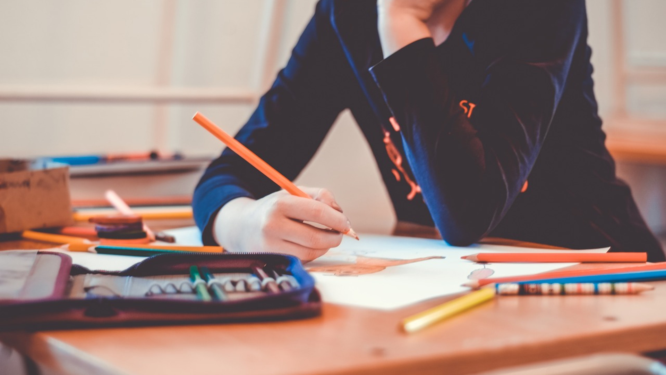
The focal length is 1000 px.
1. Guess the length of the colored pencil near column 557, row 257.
approximately 170 millimeters
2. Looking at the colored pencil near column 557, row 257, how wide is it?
approximately 7 millimeters
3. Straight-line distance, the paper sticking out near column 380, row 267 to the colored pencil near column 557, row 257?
approximately 162 millimeters
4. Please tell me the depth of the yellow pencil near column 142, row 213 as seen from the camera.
approximately 1296 millimeters
